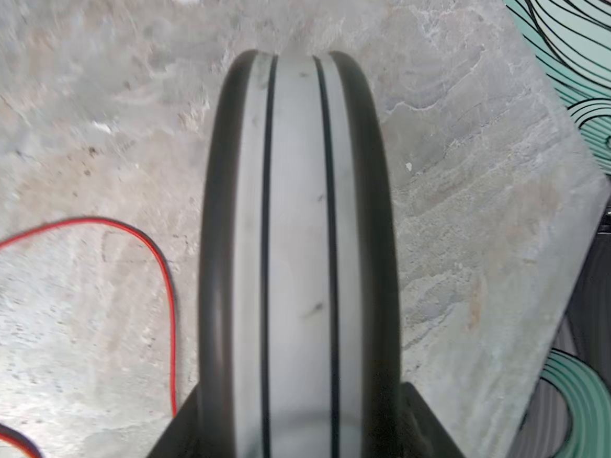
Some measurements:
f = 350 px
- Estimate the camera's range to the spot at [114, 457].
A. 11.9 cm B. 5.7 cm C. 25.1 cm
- C.
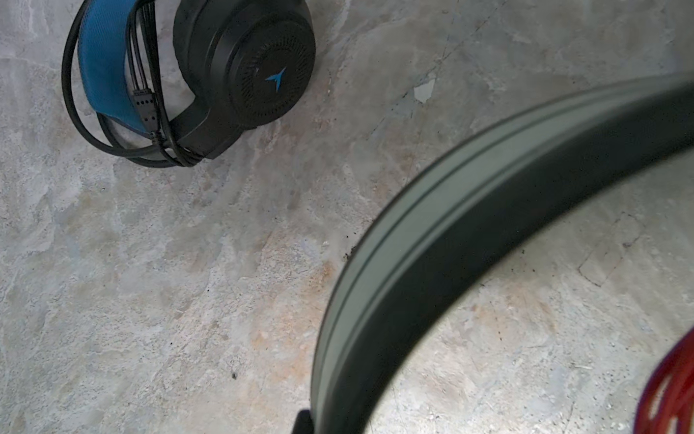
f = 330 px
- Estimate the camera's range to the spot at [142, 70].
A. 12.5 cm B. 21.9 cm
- B.
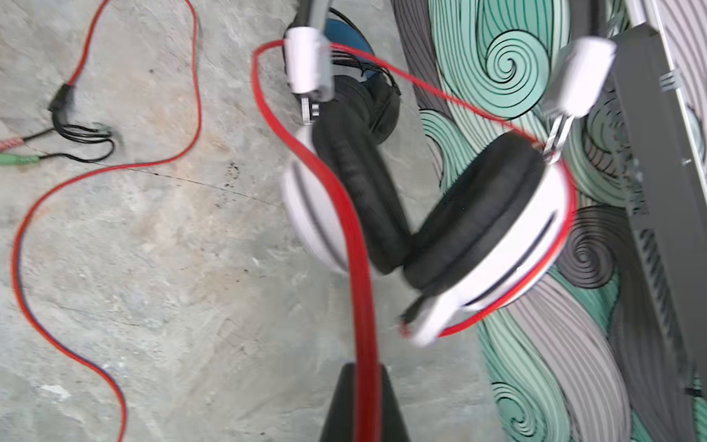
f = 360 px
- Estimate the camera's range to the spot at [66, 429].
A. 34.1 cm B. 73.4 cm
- A.
